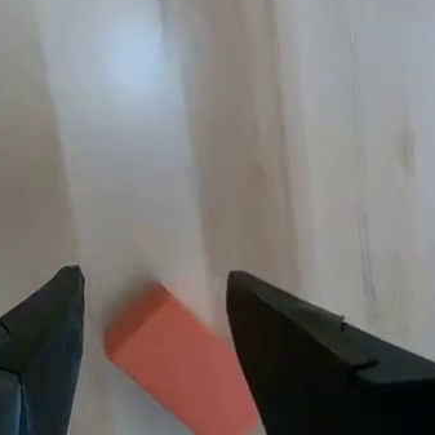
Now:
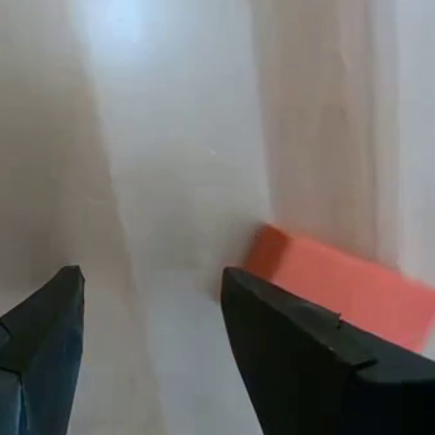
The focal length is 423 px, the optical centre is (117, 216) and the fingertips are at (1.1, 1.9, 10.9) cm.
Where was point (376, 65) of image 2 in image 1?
[287, 130]
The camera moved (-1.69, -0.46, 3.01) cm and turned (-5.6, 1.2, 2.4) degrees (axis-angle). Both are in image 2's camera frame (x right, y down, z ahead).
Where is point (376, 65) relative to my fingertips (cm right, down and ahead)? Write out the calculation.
Match in image 1: (287, 130)
Lens distortion: small
Corrected for the turn = (287, 130) rotated by (5.6, -1.2, -2.4) degrees = (276, 80)
Parallax in x = 276 − 376 = -100 px
Pixels from centre = 276 − 117 = 159 px
Depth = (focal length × move right − pixels from centre × move ahead) / parallax = (423 × (-1.69) − 159 × 3.01) / (-100) = (-714.87 − 478.59) / (-100) = -1193.46 / (-100) = 11.9 cm
Right of the camera = (x − centre x) × depth / focal length = (376 − 117) × 11.9 / 423 = 7.3 cm
Down from the camera = (y − centre y) × depth / focal length = (65 − 216) × 11.9 / 423 = -4.2 cm
From the fingertips = (right, down, depth) − fingertips = (7.3, -4.2, 11.9) − (1.1, 1.9, 10.9) = (6.2, -6.1, 1.0) cm
Between the fingers? no
